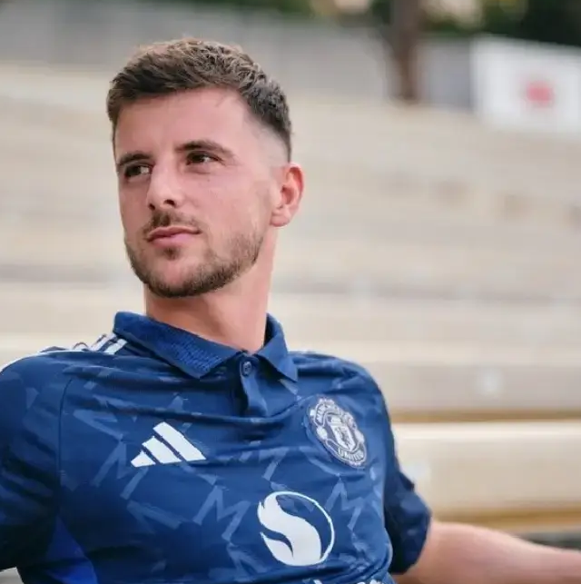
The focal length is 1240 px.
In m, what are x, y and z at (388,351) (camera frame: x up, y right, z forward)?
(-0.12, 0.19, 2.44)

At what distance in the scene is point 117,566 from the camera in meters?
0.95

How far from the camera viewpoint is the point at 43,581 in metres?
0.97

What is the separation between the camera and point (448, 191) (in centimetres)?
548

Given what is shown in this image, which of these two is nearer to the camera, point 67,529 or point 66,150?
point 67,529

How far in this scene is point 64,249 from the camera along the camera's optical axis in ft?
10.8

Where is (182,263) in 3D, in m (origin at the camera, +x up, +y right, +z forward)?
(0.02, -0.09, 1.08)

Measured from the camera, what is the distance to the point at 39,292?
250cm

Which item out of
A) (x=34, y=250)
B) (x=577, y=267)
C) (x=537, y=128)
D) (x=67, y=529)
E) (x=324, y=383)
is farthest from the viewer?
(x=537, y=128)

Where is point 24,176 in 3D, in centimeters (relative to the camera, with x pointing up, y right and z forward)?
(40, -91, 425)

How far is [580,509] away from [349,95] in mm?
11809

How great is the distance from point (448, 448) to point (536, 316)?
131cm

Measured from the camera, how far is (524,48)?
526 inches

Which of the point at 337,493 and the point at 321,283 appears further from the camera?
the point at 321,283

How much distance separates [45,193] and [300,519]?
10.5 ft

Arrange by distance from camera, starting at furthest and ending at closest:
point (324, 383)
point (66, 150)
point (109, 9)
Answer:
point (109, 9) > point (66, 150) > point (324, 383)

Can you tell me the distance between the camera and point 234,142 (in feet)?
3.66

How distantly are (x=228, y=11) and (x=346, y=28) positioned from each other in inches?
51.7

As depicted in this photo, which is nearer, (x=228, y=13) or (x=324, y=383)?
(x=324, y=383)

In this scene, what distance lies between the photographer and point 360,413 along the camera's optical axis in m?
1.19

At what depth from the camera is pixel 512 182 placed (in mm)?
5662

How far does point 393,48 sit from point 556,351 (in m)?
8.24

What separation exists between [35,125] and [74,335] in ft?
10.2
